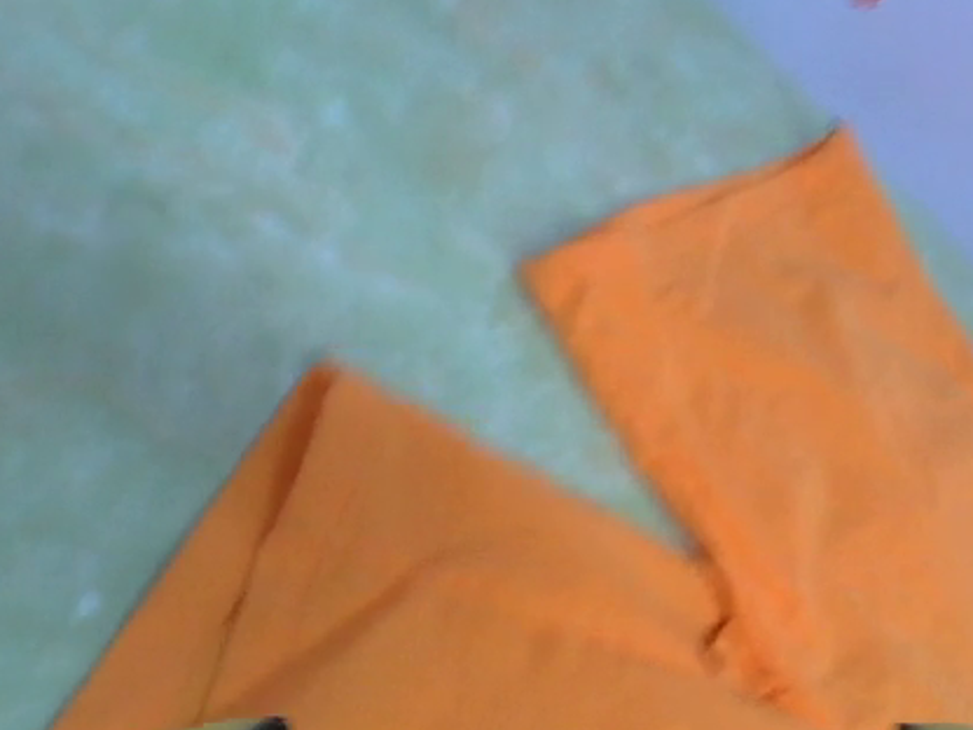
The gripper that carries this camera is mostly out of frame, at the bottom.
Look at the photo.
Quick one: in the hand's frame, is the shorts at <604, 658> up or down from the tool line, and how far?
down by 17.1 centimeters
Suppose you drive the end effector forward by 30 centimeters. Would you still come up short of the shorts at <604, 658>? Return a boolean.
false
